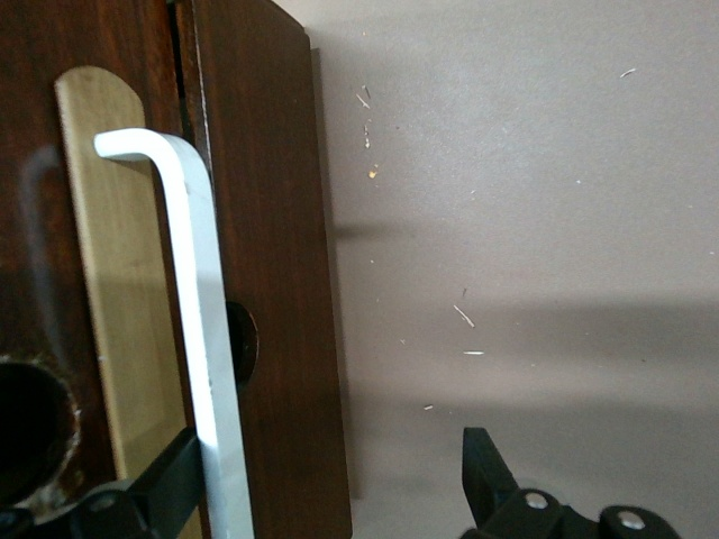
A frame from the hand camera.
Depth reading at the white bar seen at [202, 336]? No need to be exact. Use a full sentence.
In this image, the depth of the white bar seen at [202, 336] is roughly 13 centimetres.
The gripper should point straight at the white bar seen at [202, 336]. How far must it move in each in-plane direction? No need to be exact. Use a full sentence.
To point right at the white bar seen at [202, 336], I need to shift 4 centimetres to the left and 5 centimetres up.
